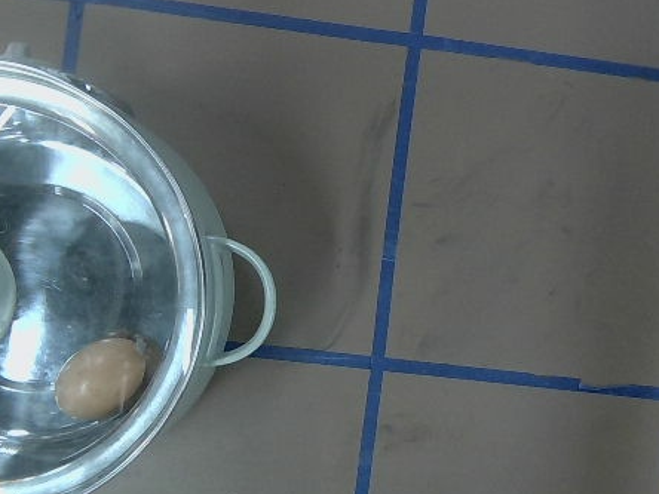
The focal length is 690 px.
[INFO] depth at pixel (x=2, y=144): 41 cm
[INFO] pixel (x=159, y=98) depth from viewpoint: 50 cm
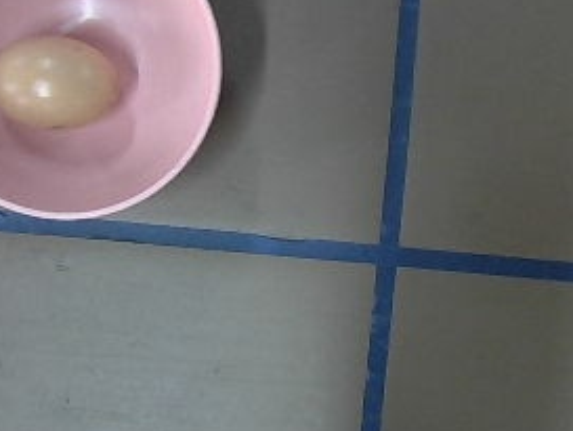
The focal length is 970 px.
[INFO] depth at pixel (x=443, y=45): 47 cm
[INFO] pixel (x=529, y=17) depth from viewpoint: 47 cm
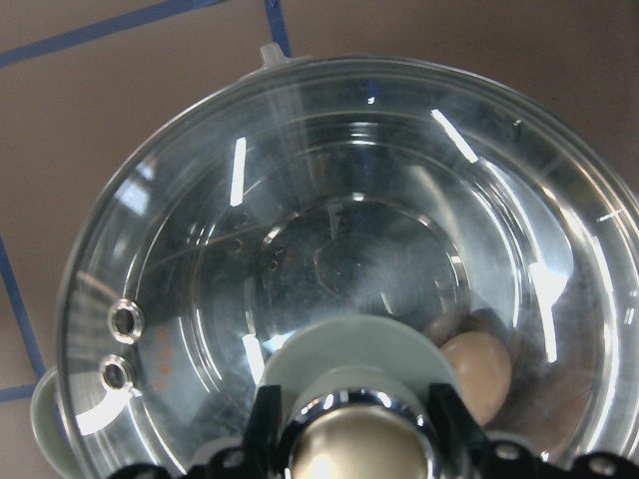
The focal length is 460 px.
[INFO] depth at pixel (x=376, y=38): 29 cm
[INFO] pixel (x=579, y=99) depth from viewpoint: 28 cm
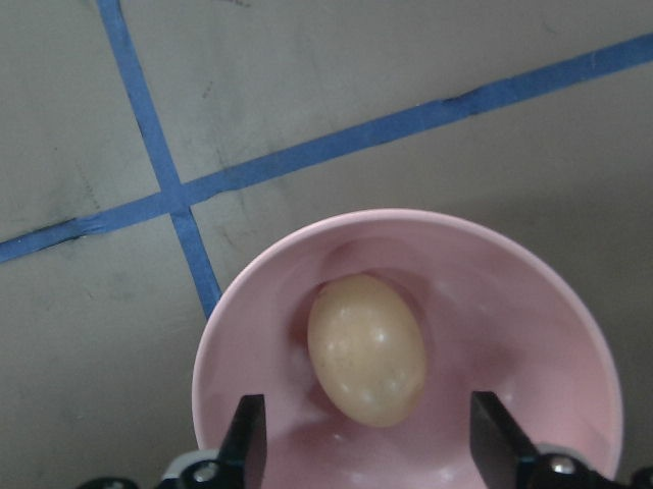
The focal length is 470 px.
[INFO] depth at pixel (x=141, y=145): 21 cm
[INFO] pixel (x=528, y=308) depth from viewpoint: 16 cm
